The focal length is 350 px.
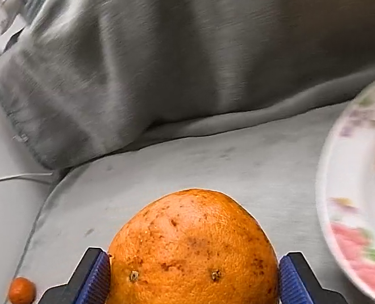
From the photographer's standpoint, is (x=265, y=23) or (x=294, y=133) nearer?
(x=265, y=23)

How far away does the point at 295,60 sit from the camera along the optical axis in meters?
0.265

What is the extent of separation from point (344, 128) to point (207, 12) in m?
0.137

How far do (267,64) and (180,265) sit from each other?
21.3cm

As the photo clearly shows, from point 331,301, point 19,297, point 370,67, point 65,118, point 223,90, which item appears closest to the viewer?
point 331,301

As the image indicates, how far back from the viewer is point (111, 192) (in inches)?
16.16

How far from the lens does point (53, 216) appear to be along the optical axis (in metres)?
0.474

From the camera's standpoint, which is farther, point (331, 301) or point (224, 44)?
point (224, 44)

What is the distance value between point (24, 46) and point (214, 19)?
22.8 centimetres

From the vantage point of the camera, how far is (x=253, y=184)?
27.9 cm

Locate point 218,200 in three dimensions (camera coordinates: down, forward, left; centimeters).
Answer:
(1.7, 12.4, -1.1)

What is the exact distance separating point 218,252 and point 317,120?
20.1cm

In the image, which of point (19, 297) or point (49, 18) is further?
point (19, 297)

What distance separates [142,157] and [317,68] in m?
0.227

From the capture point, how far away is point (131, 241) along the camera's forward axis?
0.388 feet

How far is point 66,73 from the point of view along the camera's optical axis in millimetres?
363

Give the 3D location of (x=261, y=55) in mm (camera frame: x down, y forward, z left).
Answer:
(-78, 270, -59)

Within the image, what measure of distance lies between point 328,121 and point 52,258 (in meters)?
0.360

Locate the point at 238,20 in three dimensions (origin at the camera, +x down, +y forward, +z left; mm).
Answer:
(-100, 250, -38)

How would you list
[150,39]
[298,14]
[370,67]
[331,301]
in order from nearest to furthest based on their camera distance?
[331,301] < [298,14] < [370,67] < [150,39]

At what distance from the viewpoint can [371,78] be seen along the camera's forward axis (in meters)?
0.253

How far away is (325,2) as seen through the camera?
0.693 ft

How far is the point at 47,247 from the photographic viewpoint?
43.9 centimetres
